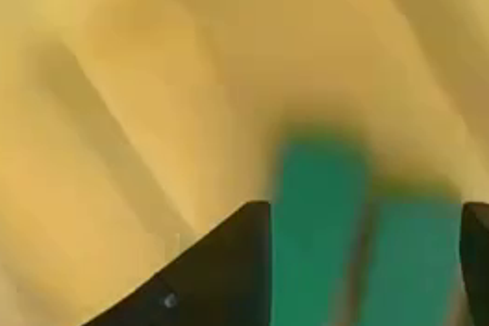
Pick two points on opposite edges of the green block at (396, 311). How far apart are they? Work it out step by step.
True span ≈ 2.3 cm
Opposite edges: (361, 304), (444, 321)
Span in the image = sqrt((444 - 361)^2 + (321 - 304)^2) = 85 px
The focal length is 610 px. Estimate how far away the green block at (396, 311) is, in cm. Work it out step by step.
Distance from the camera = focal length * true span / span in the image = 610 * 2.3 / 85 = 16.5 cm
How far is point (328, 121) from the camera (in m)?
0.172
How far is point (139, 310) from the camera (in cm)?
6.6
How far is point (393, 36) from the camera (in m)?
0.163
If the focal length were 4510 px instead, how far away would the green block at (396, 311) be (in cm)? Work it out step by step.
Distance from the camera = focal length * true span / span in the image = 4510 * 2.3 / 85 = 122.0 cm
